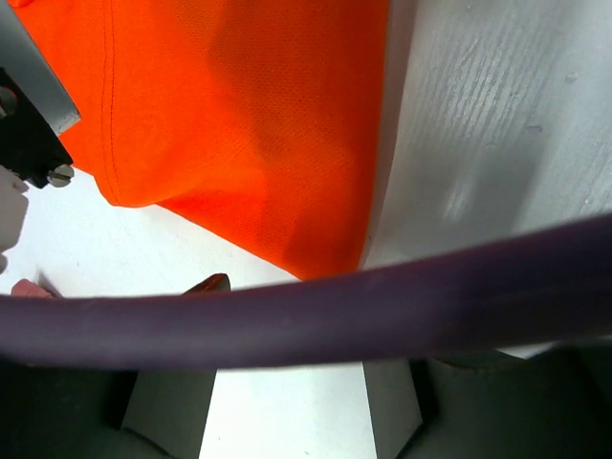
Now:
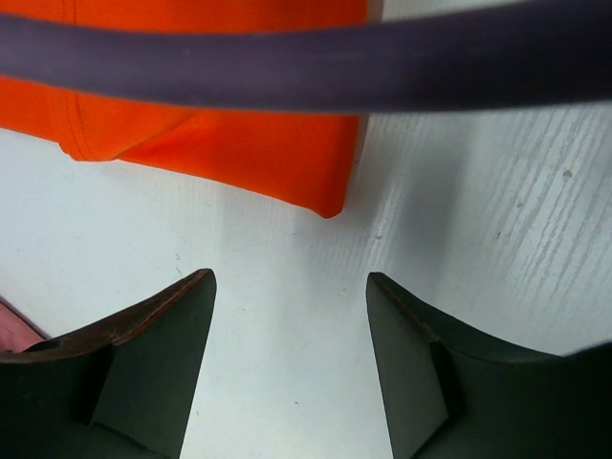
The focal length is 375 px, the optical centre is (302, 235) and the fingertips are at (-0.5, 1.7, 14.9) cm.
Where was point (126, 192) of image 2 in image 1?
[162, 232]
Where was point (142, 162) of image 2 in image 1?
[171, 209]
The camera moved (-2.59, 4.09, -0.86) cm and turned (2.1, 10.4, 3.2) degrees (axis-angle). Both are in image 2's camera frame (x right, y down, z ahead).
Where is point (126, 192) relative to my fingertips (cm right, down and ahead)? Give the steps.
Same point in image 1: (162, 232)
Lens distortion: small
With the camera's turn undone = (162, 232) rotated by (-2.1, -10.4, -3.2) degrees = (78, 257)
Shift in y = 257 - 192 = 65 px
Pixels from centre = 257 - 235 = 22 px
Depth = (focal length * move down - pixels from centre * move ahead) / shift = (375 * 4.09 - 22 * (-0.86)) / 65 = (1533.75 - (-18.92)) / 65 = 1552.67 / 65 = 23.9 cm
Right of the camera = (x - centre x) * depth / focal length = (126 - 302) * 23.9 / 375 = -11.2 cm
Down from the camera = (y - centre y) * depth / focal length = (192 - 235) * 23.9 / 375 = -2.7 cm
Offset = (right, down, depth) - fingertips = (-11.2, -2.7, 23.9) - (-0.5, 1.7, 14.9) = (-10.7, -4.4, 9.0) cm
If I closed now, would that point be between the fingertips? no
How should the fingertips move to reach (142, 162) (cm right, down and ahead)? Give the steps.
Same point in image 1: (171, 209)
Lens distortion: small
With the camera's turn undone = (171, 209) rotated by (-2.1, -10.4, -3.2) degrees = (88, 231)
Shift in y = 231 - 162 = 69 px
Pixels from centre = 231 - 235 = -4 px
Depth = (focal length * move down - pixels from centre * move ahead) / shift = (375 * 4.09 - (-4) * (-0.86)) / 69 = (1533.75 - 3.44) / 69 = 1530.31 / 69 = 22.2 cm
Right of the camera ≈ -9.6 cm
Down from the camera ≈ -4.4 cm
Offset = (right, down, depth) - fingertips = (-9.6, -4.4, 22.2) - (-0.5, 1.7, 14.9) = (-9.1, -6.1, 7.3) cm
If I closed now, would that point be between the fingertips? no
